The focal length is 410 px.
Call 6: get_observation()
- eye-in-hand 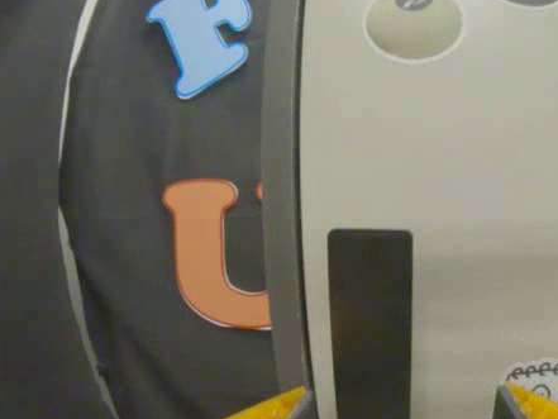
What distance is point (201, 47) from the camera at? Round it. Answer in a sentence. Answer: The picture puts point (201, 47) at a depth of 31 inches.
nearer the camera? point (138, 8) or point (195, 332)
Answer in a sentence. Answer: Out of point (138, 8) and point (195, 332), closest to the camera is point (195, 332).
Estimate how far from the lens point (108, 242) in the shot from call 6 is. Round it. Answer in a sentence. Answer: The distance between the camera and point (108, 242) in the shot from call 6 comes out to 31 inches.
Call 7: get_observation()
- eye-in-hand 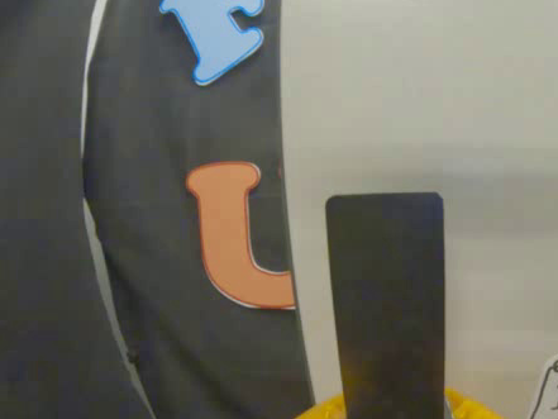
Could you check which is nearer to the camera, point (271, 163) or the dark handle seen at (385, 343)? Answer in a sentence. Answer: In the comparison between point (271, 163) and the dark handle seen at (385, 343), the closer to the camera is the dark handle seen at (385, 343).
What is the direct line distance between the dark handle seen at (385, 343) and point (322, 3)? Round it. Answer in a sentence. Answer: The dark handle seen at (385, 343) and point (322, 3) are 6 inches apart.
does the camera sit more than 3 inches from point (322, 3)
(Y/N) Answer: Y
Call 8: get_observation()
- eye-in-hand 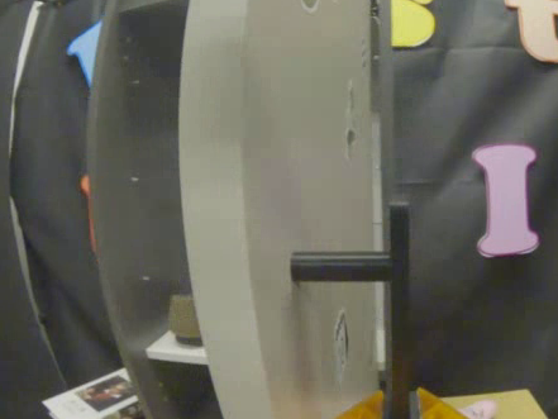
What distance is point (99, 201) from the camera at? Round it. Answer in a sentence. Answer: The depth of point (99, 201) is 20 inches.
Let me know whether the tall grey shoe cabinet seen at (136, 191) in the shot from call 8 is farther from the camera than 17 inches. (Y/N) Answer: Y
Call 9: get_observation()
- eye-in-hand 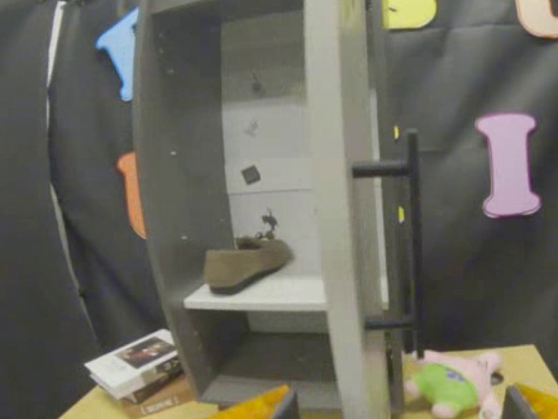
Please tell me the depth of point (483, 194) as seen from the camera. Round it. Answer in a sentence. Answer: From the look of it, point (483, 194) is 38 inches from the camera.
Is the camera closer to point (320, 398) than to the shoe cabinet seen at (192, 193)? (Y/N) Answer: Y
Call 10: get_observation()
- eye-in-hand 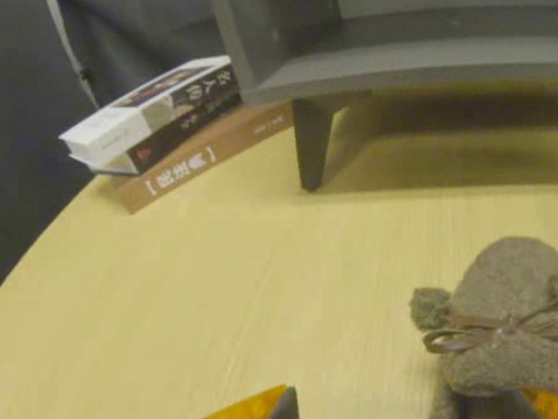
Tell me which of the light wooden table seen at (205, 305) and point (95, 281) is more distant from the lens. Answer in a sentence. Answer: Ranking the light wooden table seen at (205, 305) and point (95, 281) by depth, the farther comes out as point (95, 281).
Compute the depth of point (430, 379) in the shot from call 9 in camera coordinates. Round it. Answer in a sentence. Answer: The picture puts point (430, 379) in the shot from call 9 at a depth of 27 inches.
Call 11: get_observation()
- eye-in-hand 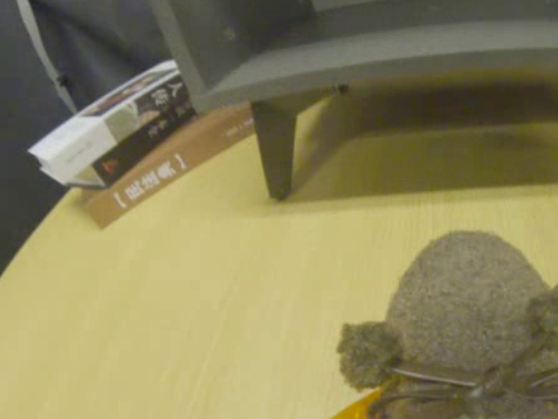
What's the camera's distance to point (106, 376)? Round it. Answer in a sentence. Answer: Point (106, 376) lies at roughly 10 inches from the camera.
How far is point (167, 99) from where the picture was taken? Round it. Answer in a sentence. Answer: Measured from the camera, point (167, 99) is 19 inches away.
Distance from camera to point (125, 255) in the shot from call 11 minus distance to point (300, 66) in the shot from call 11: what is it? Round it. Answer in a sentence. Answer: The range offset of point (125, 255) in the shot from call 11 beyond point (300, 66) in the shot from call 11 is 5 inches.
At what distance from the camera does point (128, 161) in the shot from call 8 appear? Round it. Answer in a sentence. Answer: The z-distance from the camera to point (128, 161) in the shot from call 8 is 23 inches.
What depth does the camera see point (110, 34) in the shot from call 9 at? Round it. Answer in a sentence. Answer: The camera is separated from point (110, 34) in the shot from call 9 by 47 inches.
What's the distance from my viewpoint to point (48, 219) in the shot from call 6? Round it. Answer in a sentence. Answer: The camera sees point (48, 219) in the shot from call 6 at a depth of 30 inches.
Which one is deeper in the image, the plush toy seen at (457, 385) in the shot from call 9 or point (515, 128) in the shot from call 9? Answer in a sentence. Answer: Of point (515, 128) in the shot from call 9 and the plush toy seen at (457, 385) in the shot from call 9, the more distant from the viewpoint is point (515, 128) in the shot from call 9.
